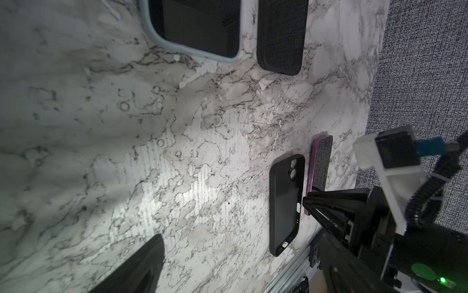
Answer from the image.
In a mirror-image copy of this picture, where would the pale-rimmed slab at (197, 27) be relative to the black textured slab at (281, 35): left or right? right
If the black textured slab at (281, 35) is nudged a bit to the left in the camera view, does the horizontal gap between it and the pale-rimmed slab at (197, 27) shrink? yes
Suppose a depth sensor's output is colored so far things are bright and near things are dark. Which of the pale-rimmed slab at (197, 27) or the black textured slab at (281, 35) shows up brighter? the black textured slab
